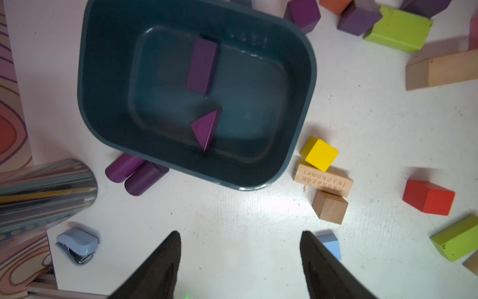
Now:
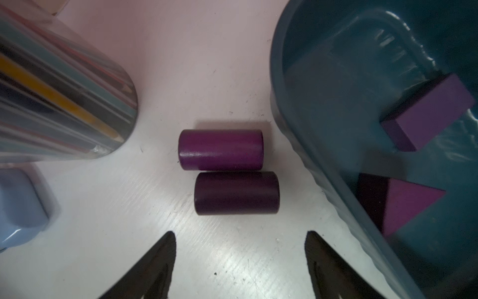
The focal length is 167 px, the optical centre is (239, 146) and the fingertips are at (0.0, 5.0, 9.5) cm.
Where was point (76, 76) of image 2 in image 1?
[48, 181]
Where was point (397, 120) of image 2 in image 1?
[185, 86]
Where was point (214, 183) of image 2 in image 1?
[132, 180]
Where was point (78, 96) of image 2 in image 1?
[55, 187]
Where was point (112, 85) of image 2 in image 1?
[68, 171]
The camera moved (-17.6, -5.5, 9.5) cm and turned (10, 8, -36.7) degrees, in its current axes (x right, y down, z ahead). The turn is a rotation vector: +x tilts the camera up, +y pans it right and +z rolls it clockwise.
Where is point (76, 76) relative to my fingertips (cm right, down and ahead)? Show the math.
Same point in image 1: (48, 181)
Lens distortion: small
With the camera's turn undone = (48, 181) rotated by (-10, -8, 36.7) degrees = (0, 66)
Disparity in x = 0 - 76 = -76 px
Pixels from centre = 0 - 239 = -239 px
Depth = (focal length · move right - pixels from centre · move ahead) / disparity = (167 · (-17.6) - (-239) · 9.5) / (-76) = (-2939.2 - (-2270.5)) / (-76) = -668.7 / (-76) = 8.8 cm
Right of the camera ≈ -8.7 cm
Down from the camera ≈ -3.5 cm
From the fingertips = (right, down, depth) - fingertips = (-8.7, -3.5, 8.8) - (0.0, 5.0, 9.5) = (-8.7, -8.5, -0.7) cm
Would closing now pinch that exact spot? no
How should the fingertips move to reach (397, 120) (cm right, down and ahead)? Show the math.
Same point in image 1: (185, 86)
Lens distortion: small
With the camera's turn undone = (185, 86) rotated by (-10, -8, 36.7) degrees = (201, 87)
Disparity in x = 201 - 397 = -196 px
Pixels from centre = 201 - 239 = -38 px
Depth = (focal length · move right - pixels from centre · move ahead) / disparity = (167 · (-17.6) - (-38) · 9.5) / (-196) = (-2939.2 - (-361)) / (-196) = -2578.2 / (-196) = 13.2 cm
Right of the camera ≈ 12.5 cm
Down from the camera ≈ -1.9 cm
From the fingertips = (right, down, depth) - fingertips = (12.5, -1.9, 13.2) - (0.0, 5.0, 9.5) = (12.5, -6.9, 3.7) cm
Would closing now pinch that exact spot? no
